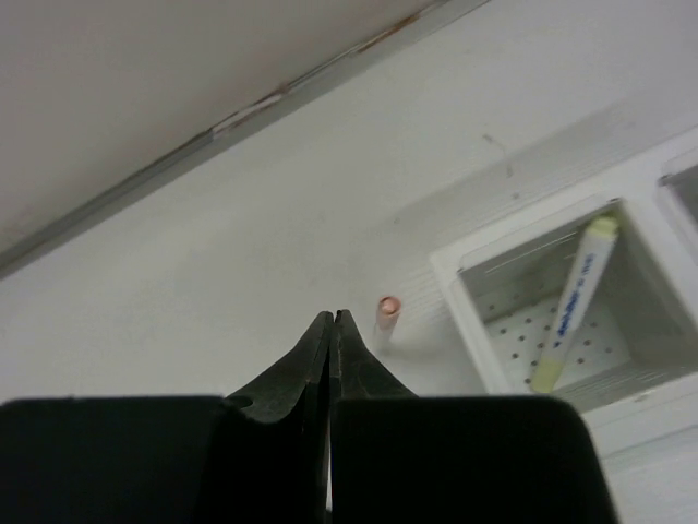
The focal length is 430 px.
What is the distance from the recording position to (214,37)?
1.180ft

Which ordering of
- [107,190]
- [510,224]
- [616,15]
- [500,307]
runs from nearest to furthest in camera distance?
[510,224] → [500,307] → [616,15] → [107,190]

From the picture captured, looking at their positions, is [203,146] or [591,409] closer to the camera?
[591,409]

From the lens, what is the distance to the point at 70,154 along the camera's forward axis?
0.42 m

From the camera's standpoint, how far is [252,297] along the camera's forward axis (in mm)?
379

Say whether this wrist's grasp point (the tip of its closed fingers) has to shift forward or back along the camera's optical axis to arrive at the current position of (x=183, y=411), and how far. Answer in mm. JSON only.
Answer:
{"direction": "back", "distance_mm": 116}

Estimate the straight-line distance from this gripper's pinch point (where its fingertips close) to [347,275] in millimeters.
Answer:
205

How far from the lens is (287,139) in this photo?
40.4cm

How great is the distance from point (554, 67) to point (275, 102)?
0.830 ft

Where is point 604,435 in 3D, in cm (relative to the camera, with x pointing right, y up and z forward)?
(9.8, -6.6, 16.5)

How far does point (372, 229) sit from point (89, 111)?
0.909ft

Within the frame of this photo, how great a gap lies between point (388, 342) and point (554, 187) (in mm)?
169

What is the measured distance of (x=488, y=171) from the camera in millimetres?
335

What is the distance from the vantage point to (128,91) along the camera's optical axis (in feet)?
1.24

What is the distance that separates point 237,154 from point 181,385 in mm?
222

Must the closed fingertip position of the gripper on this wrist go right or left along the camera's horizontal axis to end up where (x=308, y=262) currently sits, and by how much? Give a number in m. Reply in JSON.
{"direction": "left", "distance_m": 0.031}

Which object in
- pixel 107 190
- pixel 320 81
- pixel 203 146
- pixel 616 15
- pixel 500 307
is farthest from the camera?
pixel 107 190

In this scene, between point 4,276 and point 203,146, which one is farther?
point 4,276

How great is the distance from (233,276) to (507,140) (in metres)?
0.26

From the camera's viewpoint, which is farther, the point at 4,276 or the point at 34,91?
the point at 4,276

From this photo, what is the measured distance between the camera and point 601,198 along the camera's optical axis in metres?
0.18

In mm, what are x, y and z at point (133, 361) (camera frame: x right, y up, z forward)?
(-206, -91, 405)

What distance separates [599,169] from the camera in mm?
308

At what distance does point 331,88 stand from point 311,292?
7.58 inches

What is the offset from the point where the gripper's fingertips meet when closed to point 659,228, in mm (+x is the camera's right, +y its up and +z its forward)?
(131, 34, 25)

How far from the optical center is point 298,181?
15.33 inches

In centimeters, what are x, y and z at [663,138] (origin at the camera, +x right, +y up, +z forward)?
(22.0, 8.9, 30.0)
